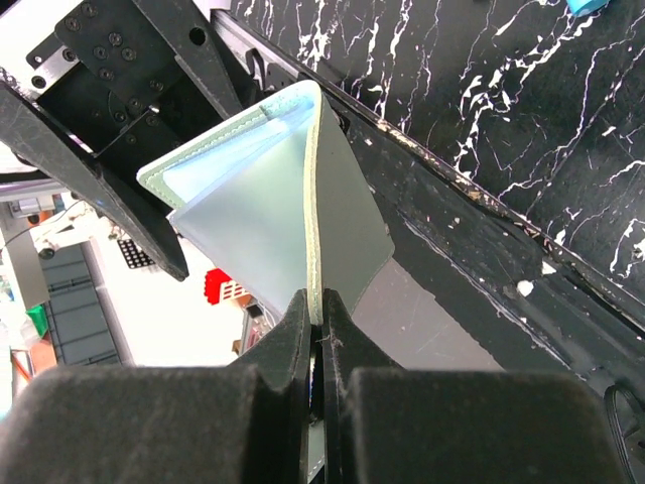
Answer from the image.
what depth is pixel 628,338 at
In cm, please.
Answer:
Looks like 30.0 cm.
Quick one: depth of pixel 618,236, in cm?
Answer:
That's 28.7 cm.
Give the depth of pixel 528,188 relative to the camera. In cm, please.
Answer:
That's 33.2 cm.
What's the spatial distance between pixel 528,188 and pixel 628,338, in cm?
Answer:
The distance is about 13.8 cm.
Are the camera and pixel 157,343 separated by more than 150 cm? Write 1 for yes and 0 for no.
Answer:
1
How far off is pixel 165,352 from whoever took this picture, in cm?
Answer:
Around 240.0 cm.
